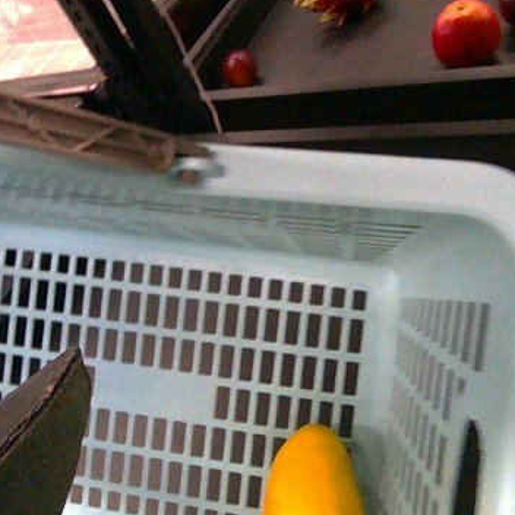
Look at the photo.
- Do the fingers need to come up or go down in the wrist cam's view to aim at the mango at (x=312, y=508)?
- Down.
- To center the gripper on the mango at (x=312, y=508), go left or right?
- Right.
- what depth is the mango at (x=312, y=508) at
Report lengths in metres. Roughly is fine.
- Approximately 0.31 meters.
